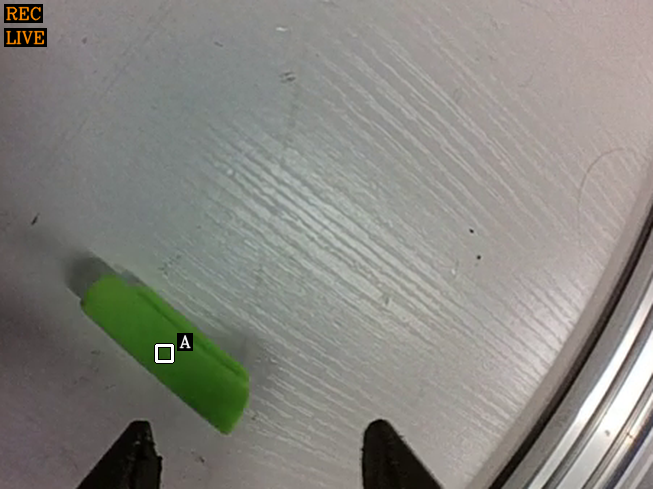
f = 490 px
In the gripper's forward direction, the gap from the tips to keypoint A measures 1.6 cm.
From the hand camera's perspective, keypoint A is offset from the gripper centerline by 1.0 cm up.
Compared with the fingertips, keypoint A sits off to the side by 2.3 cm to the left.
